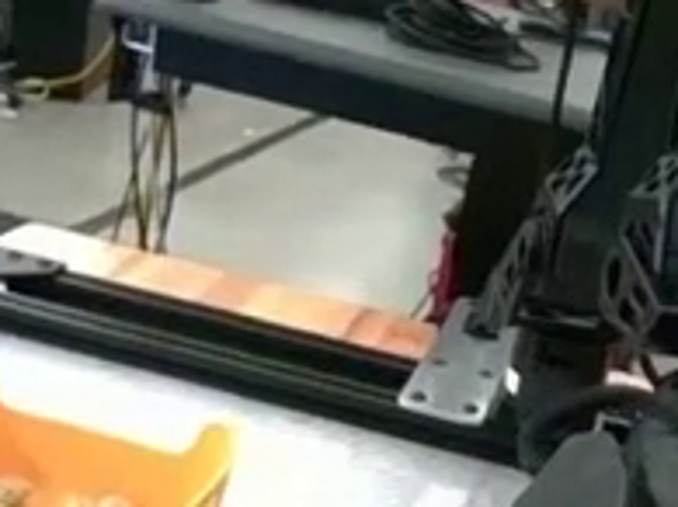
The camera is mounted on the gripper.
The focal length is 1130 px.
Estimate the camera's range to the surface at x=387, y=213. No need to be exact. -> Around 143 in
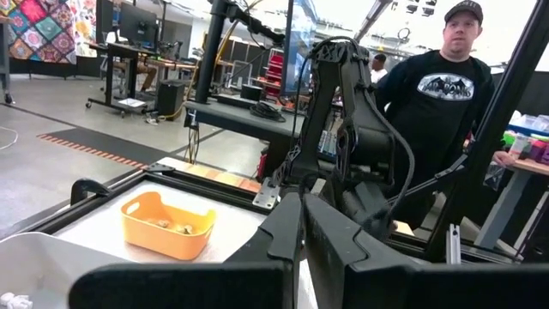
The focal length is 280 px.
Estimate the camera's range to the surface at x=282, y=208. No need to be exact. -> Around 4 in
